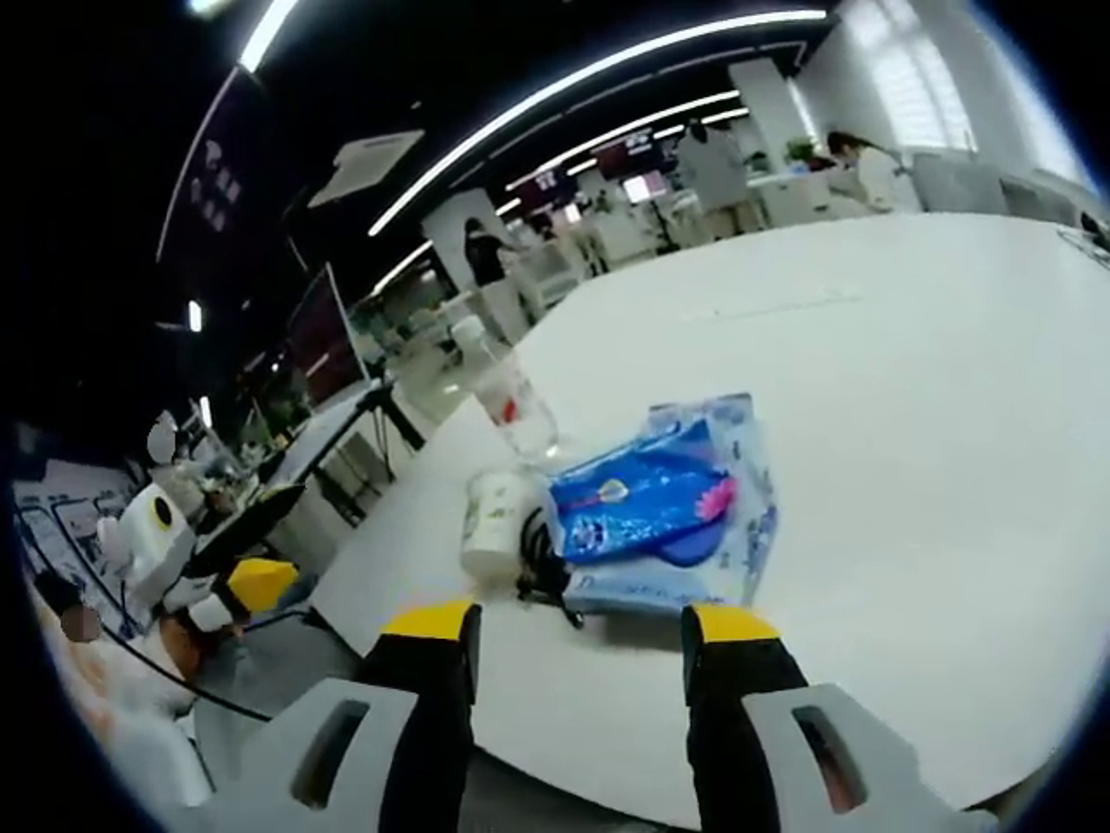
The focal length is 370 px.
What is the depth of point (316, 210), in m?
2.631
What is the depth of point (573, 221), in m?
3.327
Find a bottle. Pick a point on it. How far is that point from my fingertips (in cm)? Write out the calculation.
Where the fingertips would meet: at (601, 582), depth ~ 12.8 cm
Bottle: at (503, 389), depth ~ 36.8 cm
Ahead = object depth - fingertip depth = 36.8 - 12.8 = 24.0 cm
Right of the fingertips ~ -8.0 cm
Down from the fingertips ~ -10.0 cm
Straight-line distance = sqrt(ahead**2 + right**2 + down**2) = sqrt(24.0**2 + (-8.0)**2 + (-10.0)**2) = 27.2 cm
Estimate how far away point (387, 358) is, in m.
4.597
